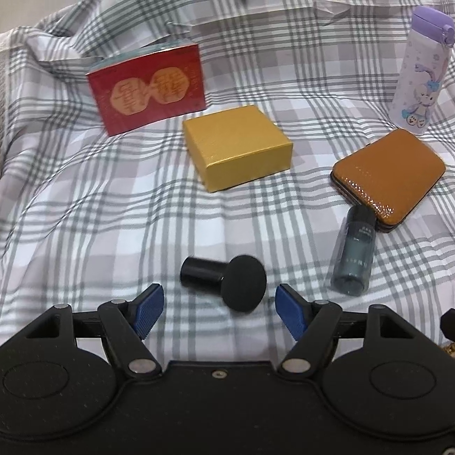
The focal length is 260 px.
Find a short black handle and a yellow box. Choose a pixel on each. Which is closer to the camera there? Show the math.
Short black handle: at (227, 282), depth ≈ 16.0 cm
Yellow box: at (237, 147), depth ≈ 22.6 cm
Depths: 16.0 < 22.6
Closer to the camera: short black handle
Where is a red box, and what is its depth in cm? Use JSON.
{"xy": [148, 96], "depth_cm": 28.6}
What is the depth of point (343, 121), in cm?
29.1
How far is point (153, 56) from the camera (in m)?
0.249
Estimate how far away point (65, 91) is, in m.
0.288
